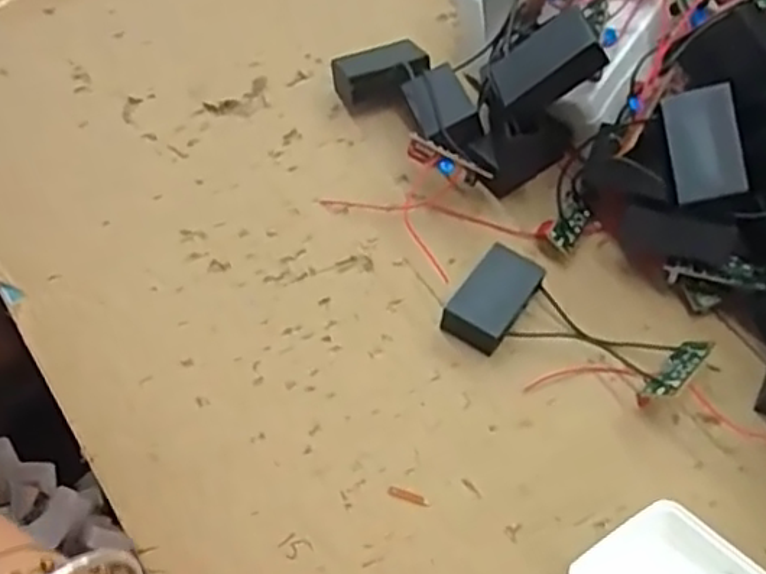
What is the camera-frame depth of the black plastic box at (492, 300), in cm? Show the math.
Edge pixels: (521, 255), (462, 342)
Actual span across the view ≈ 5.0 cm
Span in pixels = sqrt((521 - 462)^2 + (342 - 255)^2) = 105 px
Focal length ≈ 810 px
Distance = focal length * actual span / span in pixels = 810 * 5.0 / 105 = 38.6 cm
